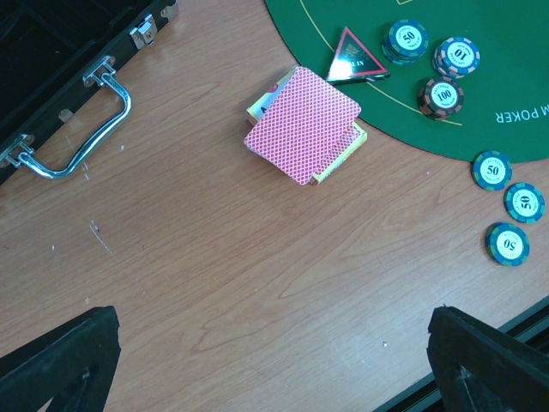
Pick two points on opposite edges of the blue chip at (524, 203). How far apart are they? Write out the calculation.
True size ≈ 3.9 cm
Opposite edges: (524, 183), (524, 222)
Size in pixels = 222 − 183 = 39 px
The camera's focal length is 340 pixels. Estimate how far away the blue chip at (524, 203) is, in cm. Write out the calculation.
Distance from the camera = focal length × true size / size in pixels = 340 × 3.9 / 39 = 34.0 cm
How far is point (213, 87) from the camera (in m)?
0.32
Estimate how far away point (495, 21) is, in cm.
35.3
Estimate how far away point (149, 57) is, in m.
0.32
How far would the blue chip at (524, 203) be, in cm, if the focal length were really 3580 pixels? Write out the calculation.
Distance from the camera = focal length × true size / size in pixels = 3580 × 3.9 / 39 = 358.0 cm
